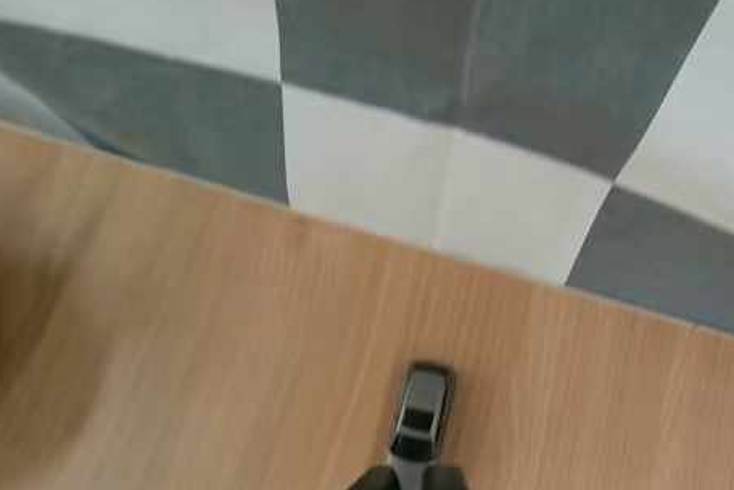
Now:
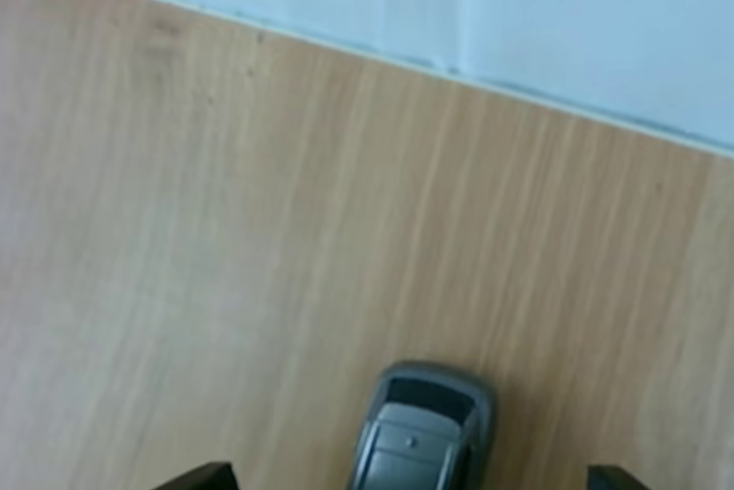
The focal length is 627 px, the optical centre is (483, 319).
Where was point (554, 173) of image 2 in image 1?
[473, 288]
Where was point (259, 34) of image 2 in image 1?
[345, 229]
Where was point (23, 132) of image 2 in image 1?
[231, 266]
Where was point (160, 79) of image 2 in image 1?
[299, 245]
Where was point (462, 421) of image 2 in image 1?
[444, 378]
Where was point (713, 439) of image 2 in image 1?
[541, 393]
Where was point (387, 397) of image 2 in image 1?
[413, 371]
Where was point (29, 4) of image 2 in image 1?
[237, 211]
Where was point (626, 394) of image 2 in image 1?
[506, 376]
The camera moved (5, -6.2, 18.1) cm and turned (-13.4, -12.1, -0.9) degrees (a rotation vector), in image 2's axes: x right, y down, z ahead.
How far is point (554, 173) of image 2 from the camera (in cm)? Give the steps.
Match in image 1: (473, 288)
Lens distortion: small
With the camera's turn undone = (473, 288) rotated by (13.4, 12.1, 0.9) degrees = (612, 135)
Parallax in x = 612 − 554 = 58 px
Pixels from centre = 612 − 483 = 129 px
Depth = (focal length × move right − pixels from centre × move ahead) ÷ parallax = (627 × 5 − 129 × 18.1) ÷ 58 = (3135 − 2334.9) ÷ 58 = 800.1 ÷ 58 = 13.8 cm
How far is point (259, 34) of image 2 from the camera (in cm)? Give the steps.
Match in image 1: (345, 229)
Lens distortion: small
With the camera's turn undone = (345, 229) rotated by (13.4, 12.1, 0.9) degrees = (478, 74)
Parallax in x = 478 − 259 = 219 px
Pixels from centre = 478 − 483 = -5 px
Depth = (focal length × move right − pixels from centre × move ahead) ÷ parallax = (627 × 5 − (-5) × 18.1) ÷ 219 = (3135 − (-90.5)) ÷ 219 = 3225.5 ÷ 219 = 14.7 cm
